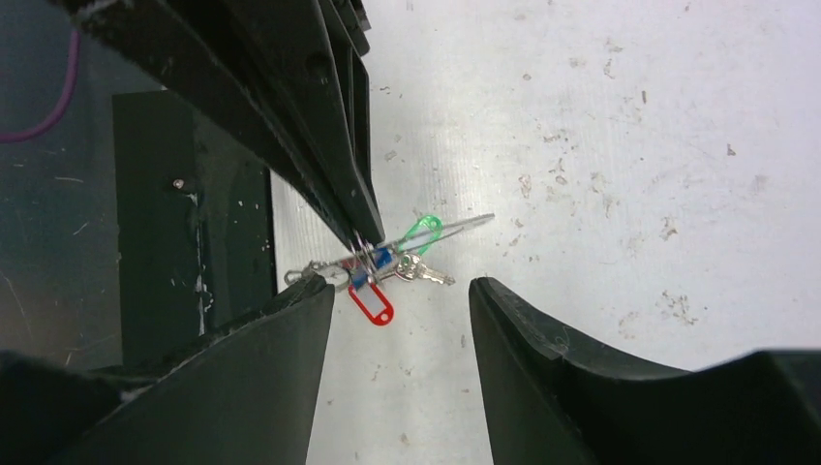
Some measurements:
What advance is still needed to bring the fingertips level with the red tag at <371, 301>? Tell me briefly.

The red tag at <371, 301>: 10.7 cm.

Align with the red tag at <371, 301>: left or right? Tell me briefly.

That's left.

